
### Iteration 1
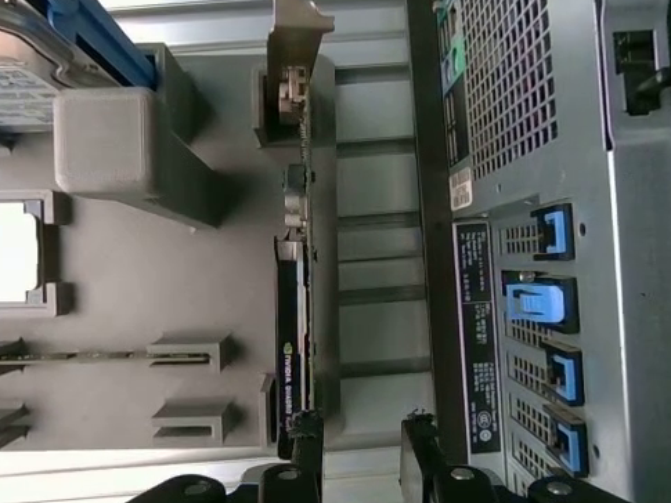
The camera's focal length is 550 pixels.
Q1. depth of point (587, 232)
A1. 0.140 m

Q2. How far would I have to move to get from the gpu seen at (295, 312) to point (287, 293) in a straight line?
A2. 0.008 m

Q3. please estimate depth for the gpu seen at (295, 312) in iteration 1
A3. 0.213 m


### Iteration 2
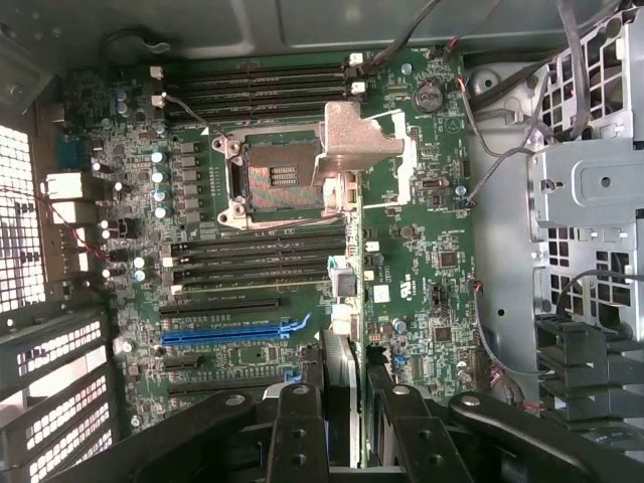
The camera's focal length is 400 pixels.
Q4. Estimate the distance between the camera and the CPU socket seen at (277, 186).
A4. 0.298 m

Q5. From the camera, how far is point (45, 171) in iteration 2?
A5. 0.272 m

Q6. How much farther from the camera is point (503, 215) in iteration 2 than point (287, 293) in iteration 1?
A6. 0.110 m

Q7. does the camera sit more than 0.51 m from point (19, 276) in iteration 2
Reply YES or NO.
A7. NO

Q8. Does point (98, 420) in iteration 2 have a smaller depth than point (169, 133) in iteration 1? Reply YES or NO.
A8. NO

